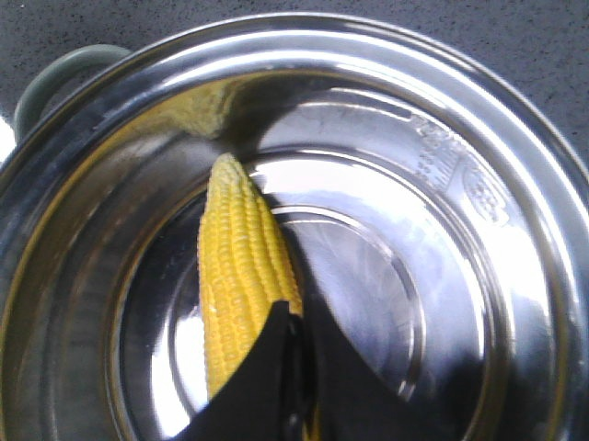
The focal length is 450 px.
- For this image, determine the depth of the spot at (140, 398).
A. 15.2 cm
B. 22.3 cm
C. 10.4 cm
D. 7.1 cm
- B
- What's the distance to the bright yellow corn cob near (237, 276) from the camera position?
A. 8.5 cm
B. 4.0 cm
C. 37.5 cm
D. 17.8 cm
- D
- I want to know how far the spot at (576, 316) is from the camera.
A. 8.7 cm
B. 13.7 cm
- B
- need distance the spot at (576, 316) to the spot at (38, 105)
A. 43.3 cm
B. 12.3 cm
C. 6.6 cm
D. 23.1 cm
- D
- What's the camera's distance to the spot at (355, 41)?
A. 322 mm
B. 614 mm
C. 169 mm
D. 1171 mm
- C
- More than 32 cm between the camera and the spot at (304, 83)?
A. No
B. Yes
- A
